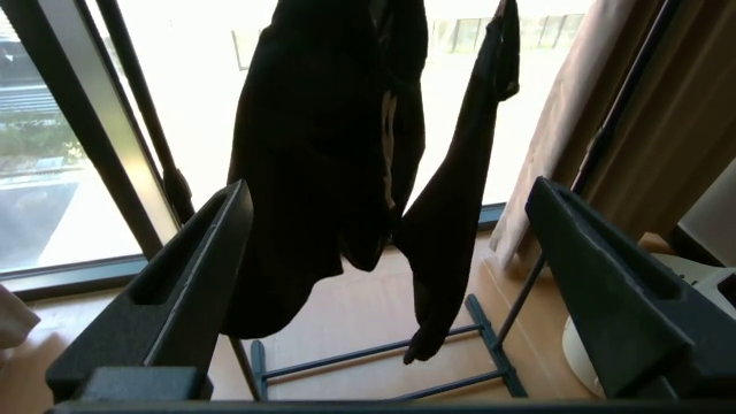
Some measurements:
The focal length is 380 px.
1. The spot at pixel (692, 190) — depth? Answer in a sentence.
From the viewpoint of this photo, the spot at pixel (692, 190) is 134.7 cm away.
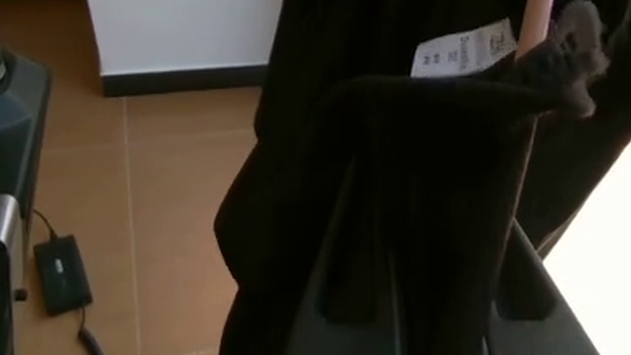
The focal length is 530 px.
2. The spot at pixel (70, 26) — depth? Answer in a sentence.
From the viewpoint of this photo, the spot at pixel (70, 26) is 224.5 cm away.
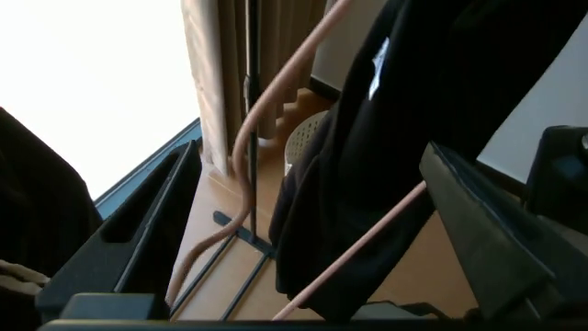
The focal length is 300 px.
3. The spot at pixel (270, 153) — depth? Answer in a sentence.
From the viewpoint of this photo, the spot at pixel (270, 153) is 149.6 cm away.
